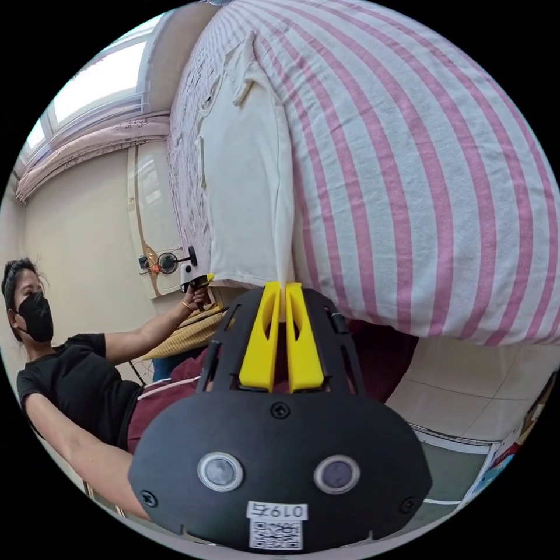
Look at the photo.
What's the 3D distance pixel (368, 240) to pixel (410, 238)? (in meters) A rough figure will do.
0.05 m
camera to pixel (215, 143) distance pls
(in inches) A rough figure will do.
16 in
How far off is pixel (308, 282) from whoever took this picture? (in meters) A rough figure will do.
0.27 m
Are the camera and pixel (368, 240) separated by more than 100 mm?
yes
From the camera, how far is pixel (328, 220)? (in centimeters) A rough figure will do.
20 cm
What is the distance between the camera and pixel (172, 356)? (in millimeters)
1041 mm
